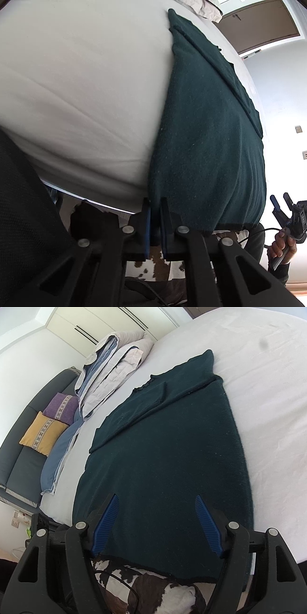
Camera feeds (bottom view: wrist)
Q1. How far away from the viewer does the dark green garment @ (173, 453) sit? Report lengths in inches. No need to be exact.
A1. About 9in.

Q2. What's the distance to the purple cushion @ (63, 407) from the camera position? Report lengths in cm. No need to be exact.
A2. About 128cm.

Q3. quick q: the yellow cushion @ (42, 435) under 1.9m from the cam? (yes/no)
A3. Yes.

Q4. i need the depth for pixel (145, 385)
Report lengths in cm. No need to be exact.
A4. About 48cm.

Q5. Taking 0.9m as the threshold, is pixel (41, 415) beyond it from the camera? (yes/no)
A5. Yes.

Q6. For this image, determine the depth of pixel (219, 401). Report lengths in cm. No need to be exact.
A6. About 22cm.

